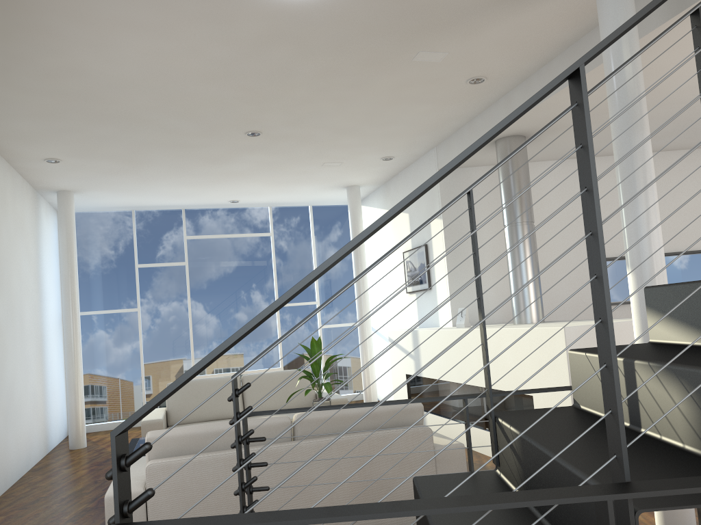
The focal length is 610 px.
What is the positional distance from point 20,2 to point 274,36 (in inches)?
43.8

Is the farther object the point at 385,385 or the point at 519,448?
the point at 385,385

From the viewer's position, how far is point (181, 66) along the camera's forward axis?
3.27 m

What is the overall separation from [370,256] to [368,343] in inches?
47.7

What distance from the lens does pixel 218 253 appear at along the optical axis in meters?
7.09

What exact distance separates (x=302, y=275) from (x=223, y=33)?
455cm

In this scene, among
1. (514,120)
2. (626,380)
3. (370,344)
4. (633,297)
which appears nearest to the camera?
(514,120)

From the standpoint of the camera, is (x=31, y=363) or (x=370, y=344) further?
(x=370, y=344)

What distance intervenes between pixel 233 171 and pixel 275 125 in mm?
1305

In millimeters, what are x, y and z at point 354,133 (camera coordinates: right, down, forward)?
(29, -1120, 4688)

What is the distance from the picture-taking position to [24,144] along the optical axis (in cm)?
432

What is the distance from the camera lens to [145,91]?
3555mm

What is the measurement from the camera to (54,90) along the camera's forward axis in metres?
3.44

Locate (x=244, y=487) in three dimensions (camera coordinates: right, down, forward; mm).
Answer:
(-305, 598, 1738)

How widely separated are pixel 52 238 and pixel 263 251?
2259mm

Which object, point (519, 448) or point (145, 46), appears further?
point (145, 46)

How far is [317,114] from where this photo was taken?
419cm

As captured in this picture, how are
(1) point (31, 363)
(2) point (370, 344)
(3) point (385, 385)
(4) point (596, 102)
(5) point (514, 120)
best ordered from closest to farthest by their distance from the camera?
(5) point (514, 120) → (4) point (596, 102) → (1) point (31, 363) → (2) point (370, 344) → (3) point (385, 385)

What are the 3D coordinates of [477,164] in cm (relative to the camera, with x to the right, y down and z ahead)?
(108, -97, 515)

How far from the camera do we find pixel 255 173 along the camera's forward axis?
564cm

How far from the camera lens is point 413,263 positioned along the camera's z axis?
230 inches

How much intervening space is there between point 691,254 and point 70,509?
202 inches

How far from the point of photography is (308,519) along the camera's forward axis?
0.81 m
